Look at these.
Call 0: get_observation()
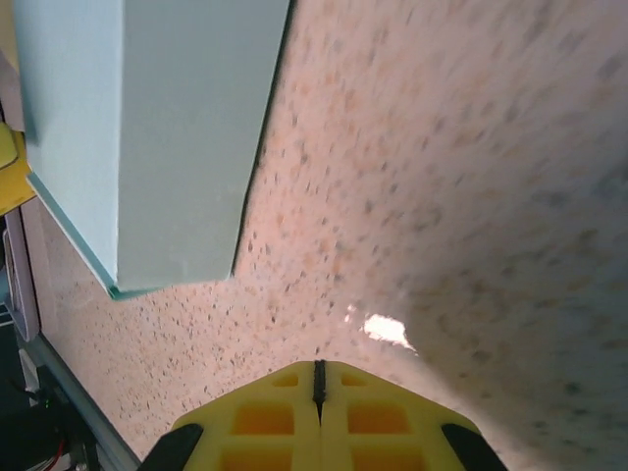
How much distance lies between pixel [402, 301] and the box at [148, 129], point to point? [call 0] About 81 mm
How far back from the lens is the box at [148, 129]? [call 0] About 103 mm
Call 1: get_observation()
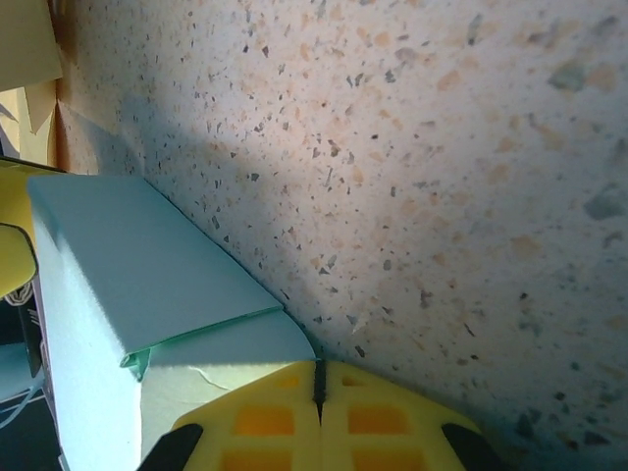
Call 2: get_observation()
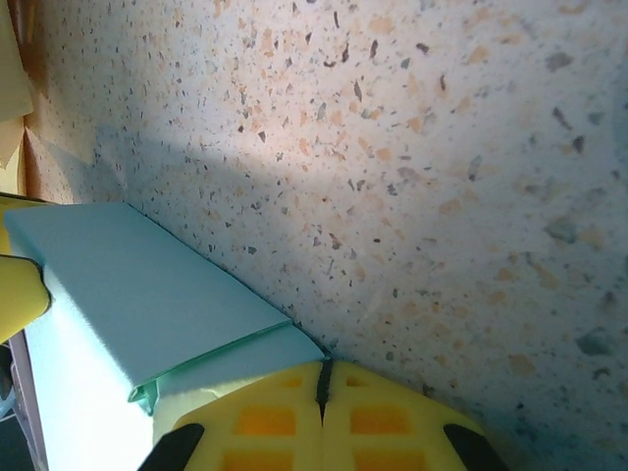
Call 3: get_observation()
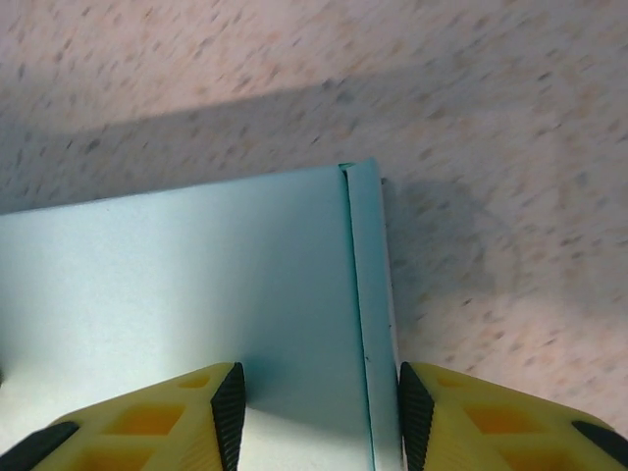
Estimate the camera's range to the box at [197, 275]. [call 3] About 100 mm
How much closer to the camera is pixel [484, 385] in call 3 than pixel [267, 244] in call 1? 30 mm
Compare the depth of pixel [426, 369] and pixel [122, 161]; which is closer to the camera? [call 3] Pixel [426, 369]
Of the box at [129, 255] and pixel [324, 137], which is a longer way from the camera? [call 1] The box at [129, 255]
